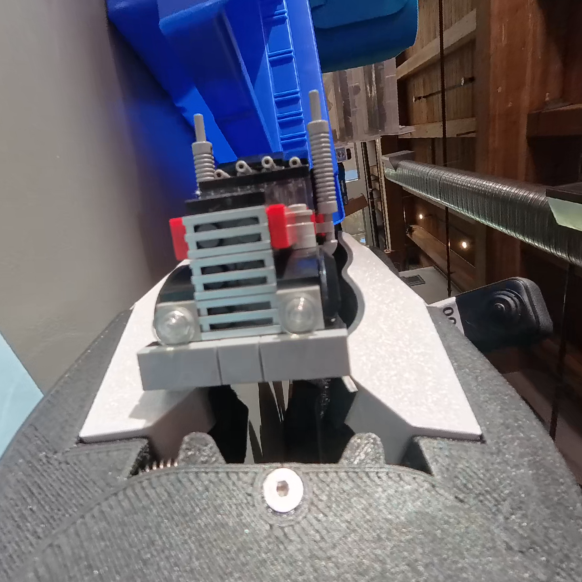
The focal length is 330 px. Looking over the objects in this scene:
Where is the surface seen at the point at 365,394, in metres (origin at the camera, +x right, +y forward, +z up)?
(0.016, 0.071, -0.021)

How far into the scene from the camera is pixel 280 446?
1.106ft

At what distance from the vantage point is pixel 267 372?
6.4cm

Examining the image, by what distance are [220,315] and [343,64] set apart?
57.8cm

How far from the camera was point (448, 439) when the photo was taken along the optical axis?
0.210 feet

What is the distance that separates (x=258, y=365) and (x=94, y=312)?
68 mm

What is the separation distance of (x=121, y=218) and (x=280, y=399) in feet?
0.967

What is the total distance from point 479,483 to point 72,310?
105 mm

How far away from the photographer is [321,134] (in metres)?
0.100

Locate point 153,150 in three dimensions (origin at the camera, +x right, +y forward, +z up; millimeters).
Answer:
(-69, 156, 71)

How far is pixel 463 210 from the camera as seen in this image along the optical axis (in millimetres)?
3596

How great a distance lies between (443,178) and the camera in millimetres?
3976

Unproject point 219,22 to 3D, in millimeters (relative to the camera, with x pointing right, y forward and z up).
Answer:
(-29, 121, 107)

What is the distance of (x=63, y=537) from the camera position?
4.7 cm

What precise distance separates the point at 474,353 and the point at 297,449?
0.963 ft

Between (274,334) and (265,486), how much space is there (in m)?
0.025

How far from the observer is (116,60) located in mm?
134

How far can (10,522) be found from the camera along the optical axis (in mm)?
51
